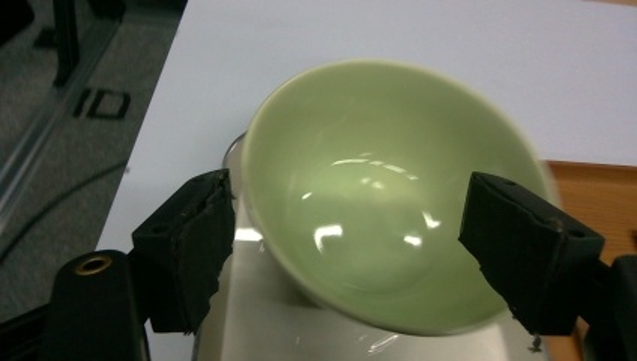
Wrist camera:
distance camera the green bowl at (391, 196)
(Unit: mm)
Roughly 182 mm

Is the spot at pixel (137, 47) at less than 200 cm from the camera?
Yes

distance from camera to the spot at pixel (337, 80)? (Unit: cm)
Roughly 15.5 cm

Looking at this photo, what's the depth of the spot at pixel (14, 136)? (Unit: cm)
Roughly 86.1 cm

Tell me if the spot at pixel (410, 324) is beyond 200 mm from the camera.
No

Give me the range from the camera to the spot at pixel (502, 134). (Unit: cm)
Roughly 14.6 cm

